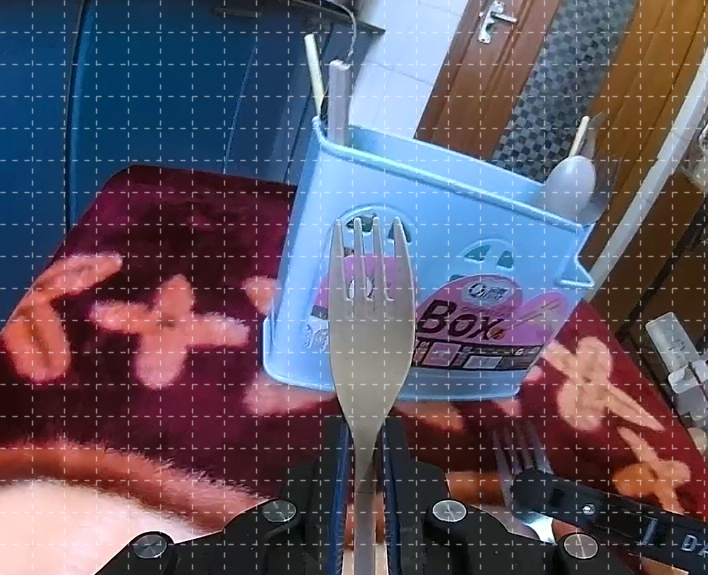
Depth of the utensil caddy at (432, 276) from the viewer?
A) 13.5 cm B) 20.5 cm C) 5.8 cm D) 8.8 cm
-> B
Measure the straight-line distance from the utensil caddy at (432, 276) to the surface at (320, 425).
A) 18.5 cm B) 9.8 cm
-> B
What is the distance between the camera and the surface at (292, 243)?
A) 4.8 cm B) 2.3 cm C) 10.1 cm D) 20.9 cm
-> D
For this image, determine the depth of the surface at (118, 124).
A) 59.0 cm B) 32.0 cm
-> A
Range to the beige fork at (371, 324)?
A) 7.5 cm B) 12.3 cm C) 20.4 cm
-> B
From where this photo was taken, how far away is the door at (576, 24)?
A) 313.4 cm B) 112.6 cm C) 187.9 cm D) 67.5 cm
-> B
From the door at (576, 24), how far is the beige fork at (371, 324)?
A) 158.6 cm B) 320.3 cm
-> A
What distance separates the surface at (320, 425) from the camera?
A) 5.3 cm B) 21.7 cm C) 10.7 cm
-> B
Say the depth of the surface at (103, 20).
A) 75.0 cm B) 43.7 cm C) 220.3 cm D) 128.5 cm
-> B
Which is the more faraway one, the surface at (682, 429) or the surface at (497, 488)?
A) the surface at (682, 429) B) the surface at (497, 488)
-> A
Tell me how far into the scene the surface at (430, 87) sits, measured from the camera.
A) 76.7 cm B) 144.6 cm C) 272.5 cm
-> B
